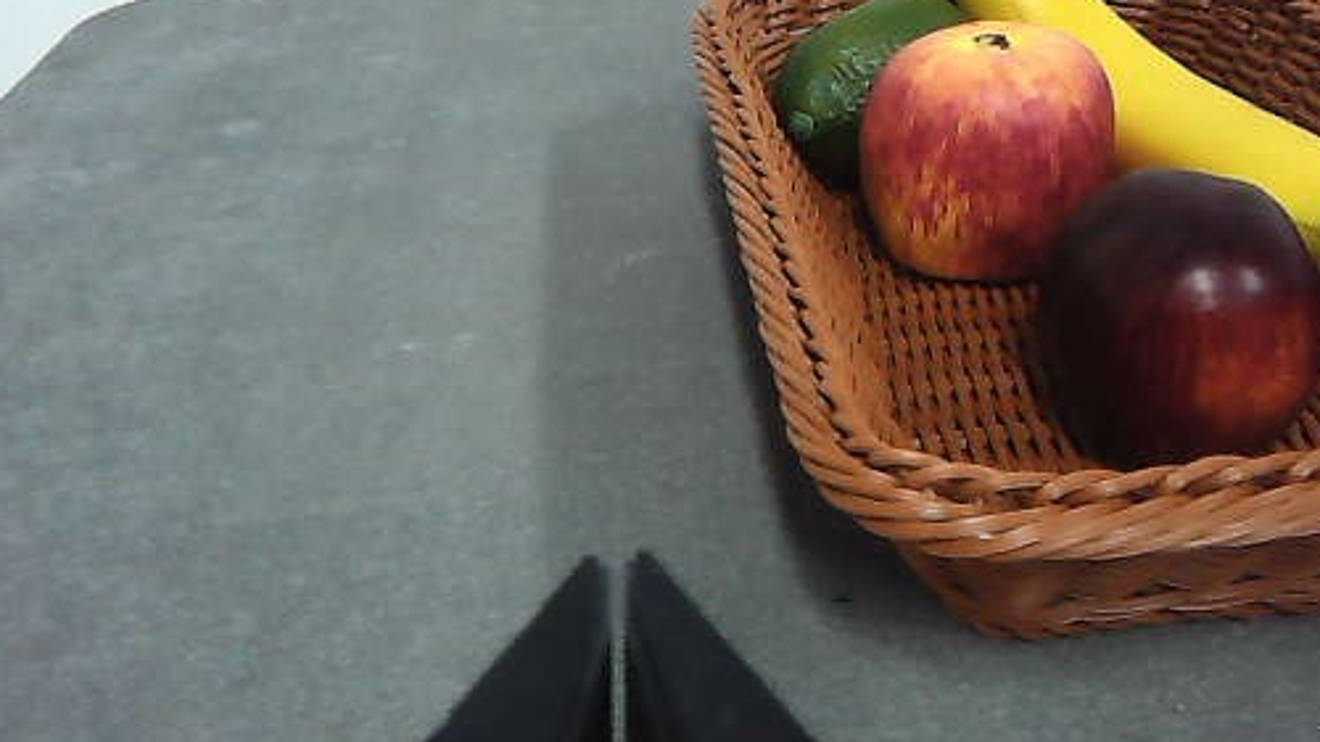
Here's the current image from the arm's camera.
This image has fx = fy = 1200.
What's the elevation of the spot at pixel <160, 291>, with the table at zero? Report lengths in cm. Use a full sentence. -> Relative to the table, the height of the spot at pixel <160, 291> is 0.0 cm.
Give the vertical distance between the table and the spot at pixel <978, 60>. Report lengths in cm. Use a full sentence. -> The spot at pixel <978, 60> is 7.8 cm above the table.
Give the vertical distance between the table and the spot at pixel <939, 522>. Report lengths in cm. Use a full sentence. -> Measured up from the table, the spot at pixel <939, 522> is at 5.8 cm.
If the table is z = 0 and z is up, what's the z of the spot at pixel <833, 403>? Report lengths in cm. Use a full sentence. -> Measured up from the table, the spot at pixel <833, 403> is at 6.1 cm.
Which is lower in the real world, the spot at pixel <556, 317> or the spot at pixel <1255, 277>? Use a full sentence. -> Of the spot at pixel <556, 317> and the spot at pixel <1255, 277>, the spot at pixel <556, 317> is lower.
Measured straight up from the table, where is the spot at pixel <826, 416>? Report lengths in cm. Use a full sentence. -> Relative to the table, the height of the spot at pixel <826, 416> is 6.1 cm.
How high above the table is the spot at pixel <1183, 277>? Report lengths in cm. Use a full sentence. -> The spot at pixel <1183, 277> is 6.4 cm above the table.
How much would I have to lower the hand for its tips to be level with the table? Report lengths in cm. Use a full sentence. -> To bring its tips level with the table, the hand must descend 11.7 cm.
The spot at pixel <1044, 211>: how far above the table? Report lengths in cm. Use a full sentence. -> Relative to the table, the height of the spot at pixel <1044, 211> is 4.2 cm.
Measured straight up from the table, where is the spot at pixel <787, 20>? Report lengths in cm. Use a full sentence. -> Relative to the table, the height of the spot at pixel <787, 20> is 5.2 cm.
